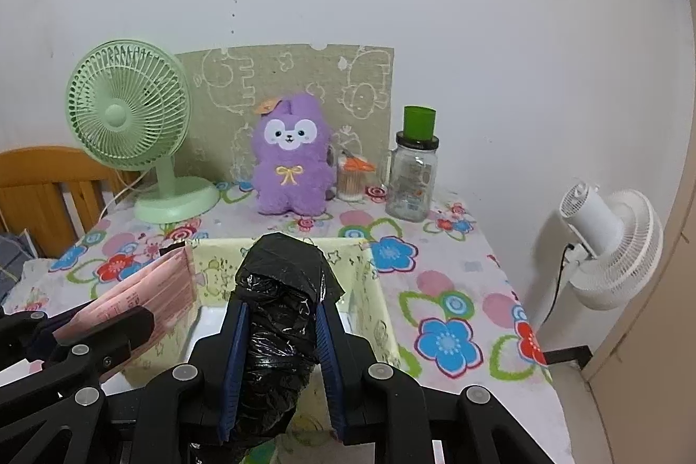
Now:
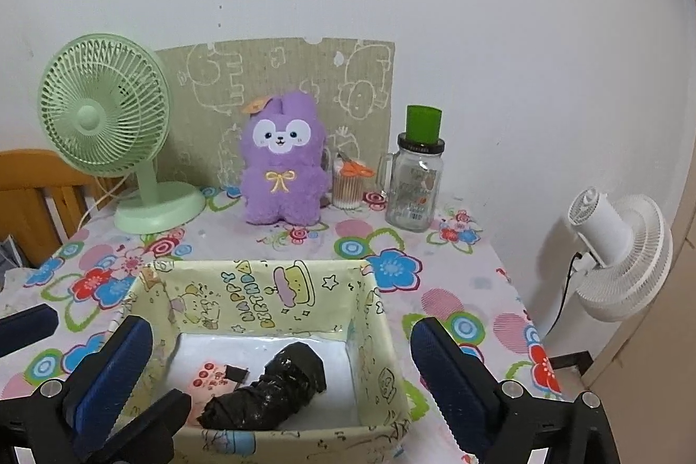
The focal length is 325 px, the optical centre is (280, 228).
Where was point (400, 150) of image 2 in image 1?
[399, 147]
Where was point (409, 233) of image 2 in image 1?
[407, 222]
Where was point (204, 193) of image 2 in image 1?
[218, 187]
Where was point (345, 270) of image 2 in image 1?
[346, 246]
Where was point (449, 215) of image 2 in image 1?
[445, 207]
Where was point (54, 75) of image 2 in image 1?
[83, 76]
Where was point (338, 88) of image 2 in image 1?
[342, 90]
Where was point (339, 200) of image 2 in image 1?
[343, 193]
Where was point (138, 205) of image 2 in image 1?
[157, 197]
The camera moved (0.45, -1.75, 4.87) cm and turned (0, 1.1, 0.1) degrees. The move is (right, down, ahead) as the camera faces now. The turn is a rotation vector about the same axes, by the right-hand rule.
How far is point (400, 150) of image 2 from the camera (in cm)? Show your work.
In image 1: (399, 147)
Lens distortion: too large to triangulate
Estimated depth ~ 44.6 cm
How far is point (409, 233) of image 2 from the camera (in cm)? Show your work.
In image 1: (407, 222)
Lens distortion: too large to triangulate
Estimated depth ~ 47.5 cm
